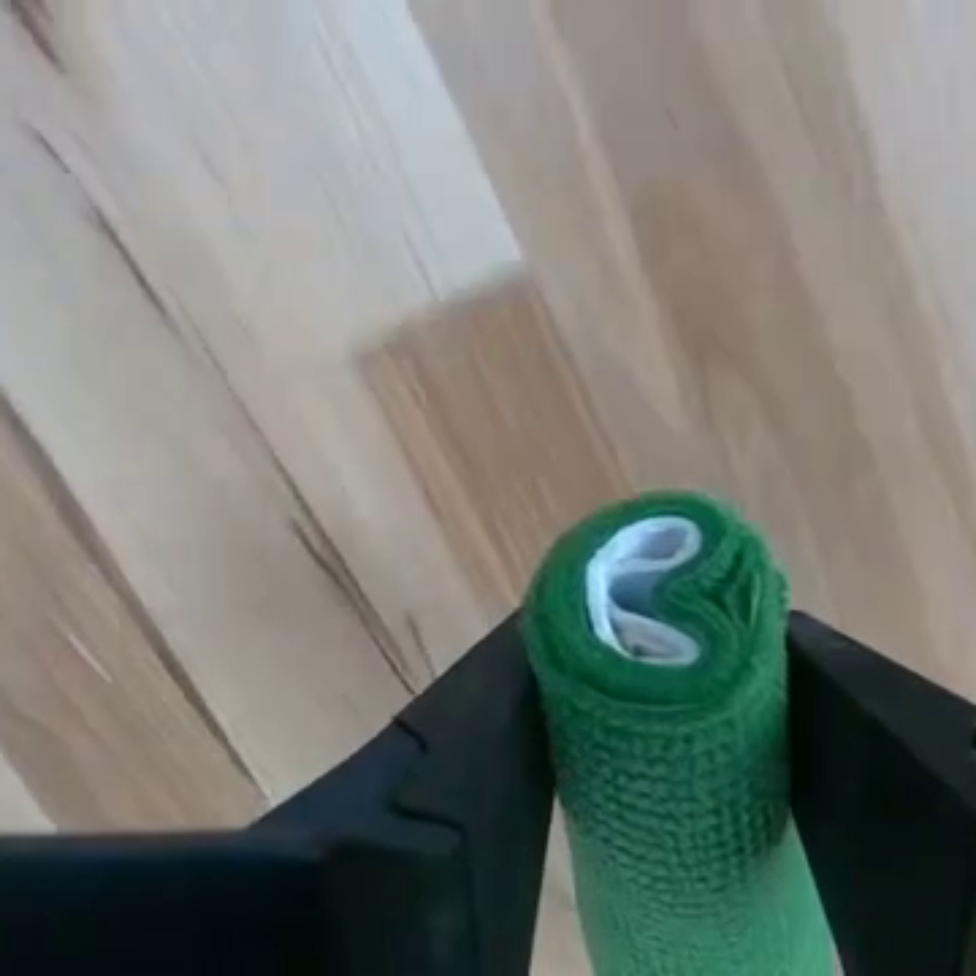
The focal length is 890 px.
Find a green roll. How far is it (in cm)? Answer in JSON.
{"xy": [654, 676], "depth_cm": 8.3}
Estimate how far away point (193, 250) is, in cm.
13.8
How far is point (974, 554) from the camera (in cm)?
14.3
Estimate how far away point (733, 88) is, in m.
0.126
